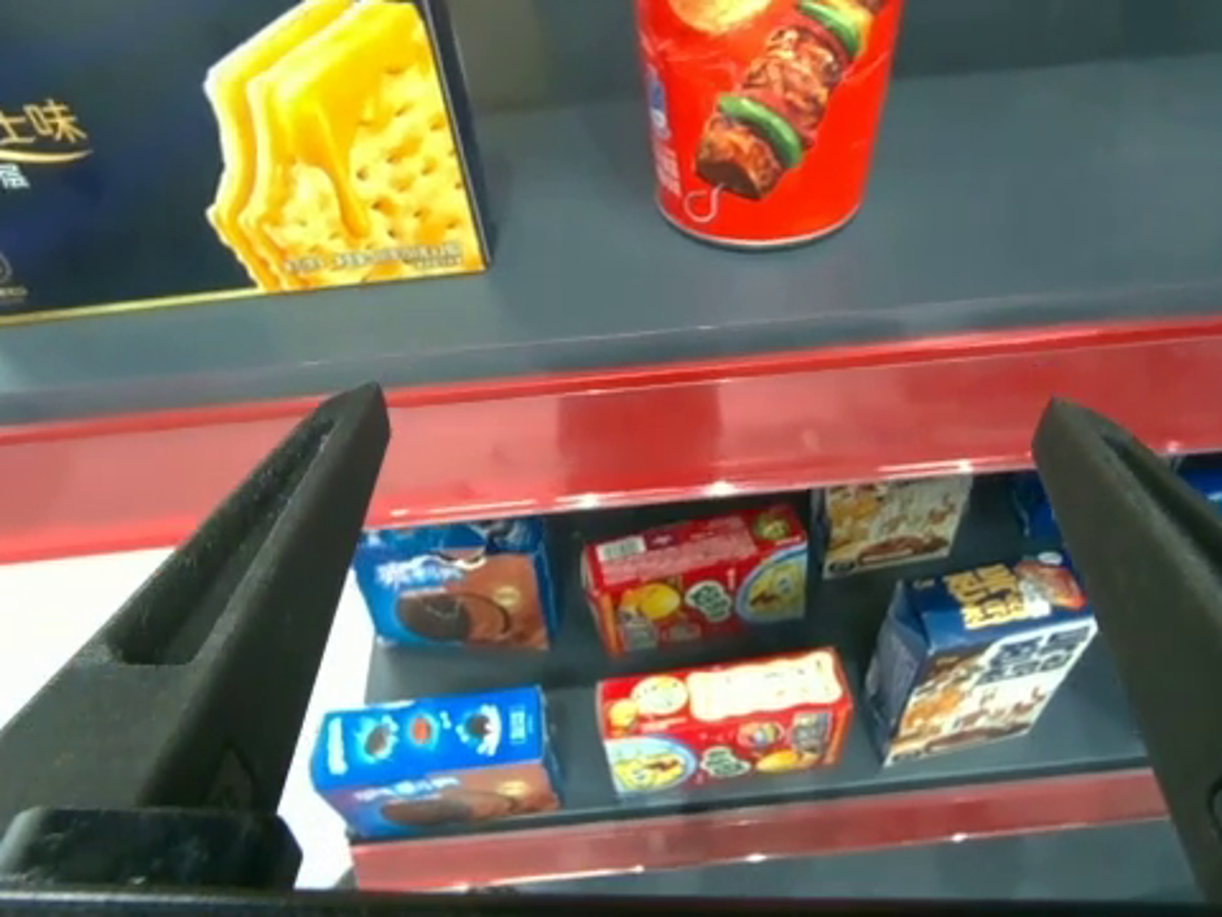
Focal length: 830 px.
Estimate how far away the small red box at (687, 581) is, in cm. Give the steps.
Physical span ≈ 14.2 cm
Opposite edges: (589, 600), (804, 560)
Apparent span = √((804 - 589)² + (600 - 560)²) = 219 px
Depth = focal length · physical span / apparent span = 830 · 14.2 / 219 = 53.8 cm
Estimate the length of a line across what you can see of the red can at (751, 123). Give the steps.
Physical span ≈ 6.3 cm
Opposite edges: (653, 123), (877, 123)
Apparent span = 877 - 653 = 224 px
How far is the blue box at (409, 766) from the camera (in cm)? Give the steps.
Physical span ≈ 13.3 cm
Opposite edges: (315, 782), (548, 743)
Apparent span = √((548 - 315)² + (782 - 743)²) = 236 px
Depth = focal length · physical span / apparent span = 830 · 13.3 / 236 = 46.8 cm
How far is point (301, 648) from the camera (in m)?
0.097
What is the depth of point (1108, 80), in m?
0.311
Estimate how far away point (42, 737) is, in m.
0.070
